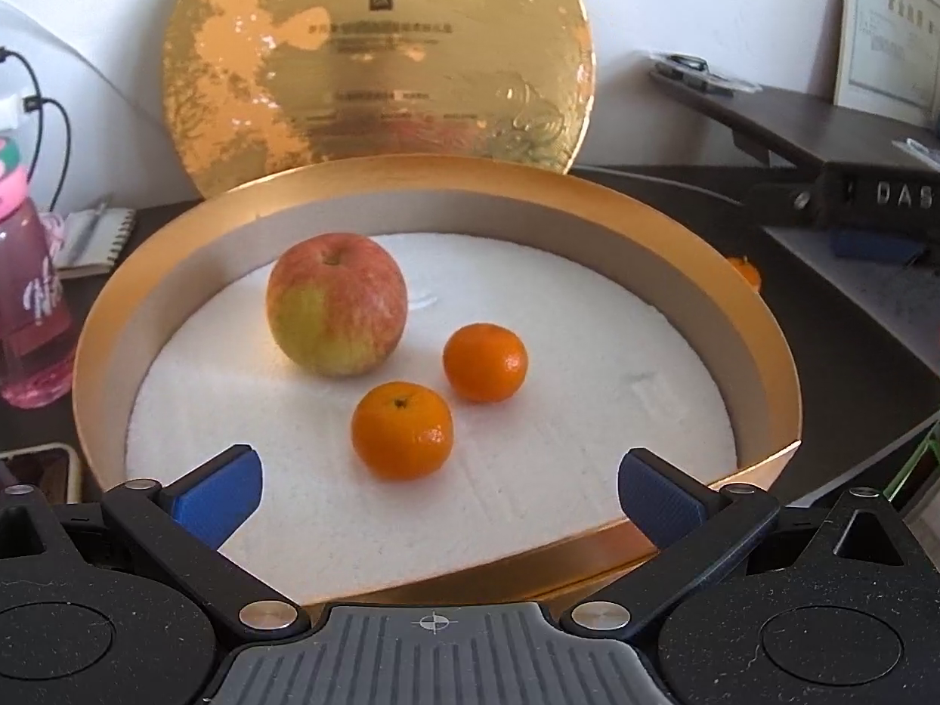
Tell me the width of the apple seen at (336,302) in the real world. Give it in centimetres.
Approximately 7.6 cm.

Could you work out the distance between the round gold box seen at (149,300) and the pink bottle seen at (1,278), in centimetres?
About 9.6 cm, straight-line.

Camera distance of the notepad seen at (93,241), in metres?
The notepad seen at (93,241) sits about 0.434 m away.

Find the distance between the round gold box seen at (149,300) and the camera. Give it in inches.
About 12.0 in from the camera.

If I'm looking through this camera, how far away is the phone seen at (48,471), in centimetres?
I'd estimate 24.7 cm.

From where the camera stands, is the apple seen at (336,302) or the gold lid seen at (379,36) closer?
It looks like the apple is nearer.

